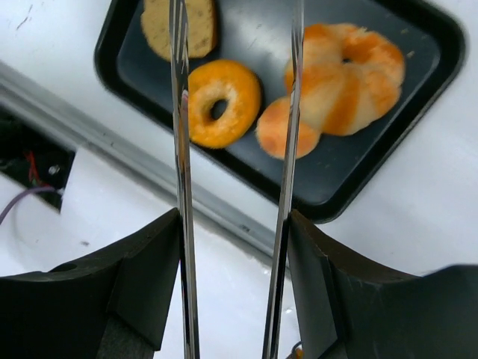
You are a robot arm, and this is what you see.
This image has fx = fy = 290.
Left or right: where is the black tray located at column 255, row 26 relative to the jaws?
From what I can see, right.
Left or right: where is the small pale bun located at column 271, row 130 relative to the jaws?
From what I can see, right.
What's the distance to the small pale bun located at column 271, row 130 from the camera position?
Its depth is about 30.5 cm.
